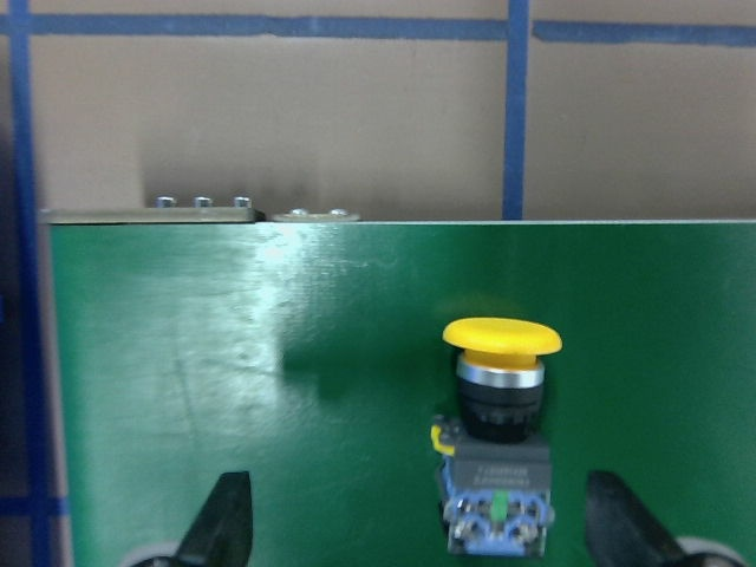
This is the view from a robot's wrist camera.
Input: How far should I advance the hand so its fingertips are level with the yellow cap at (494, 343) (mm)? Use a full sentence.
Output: Along where the gripper points, the separation between its tips and the yellow cap at (494, 343) is 40 mm.
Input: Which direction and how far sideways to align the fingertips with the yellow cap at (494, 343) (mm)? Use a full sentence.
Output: Lining my fingers up with the yellow cap at (494, 343) takes a sideways move of 28 mm to the right.
